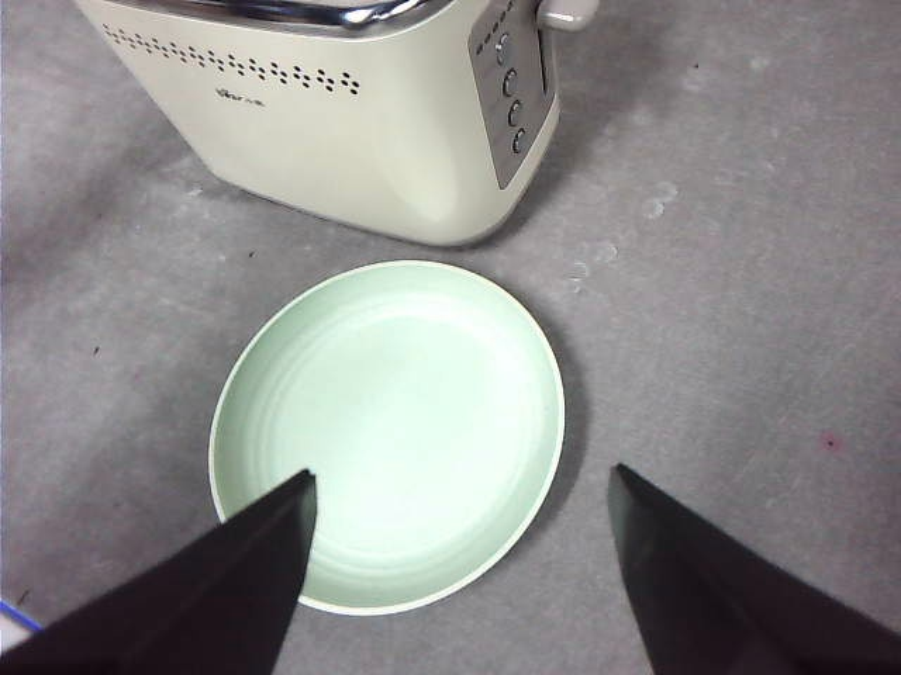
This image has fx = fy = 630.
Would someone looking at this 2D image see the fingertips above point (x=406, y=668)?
yes
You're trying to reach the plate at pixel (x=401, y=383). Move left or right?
left
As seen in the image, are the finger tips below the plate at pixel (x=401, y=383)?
yes
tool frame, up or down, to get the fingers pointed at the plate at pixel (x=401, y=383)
down
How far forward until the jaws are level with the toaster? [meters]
0.217 meters
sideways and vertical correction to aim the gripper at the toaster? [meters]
left 0.030 meters / up 0.059 meters
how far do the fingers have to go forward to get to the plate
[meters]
0.235 meters
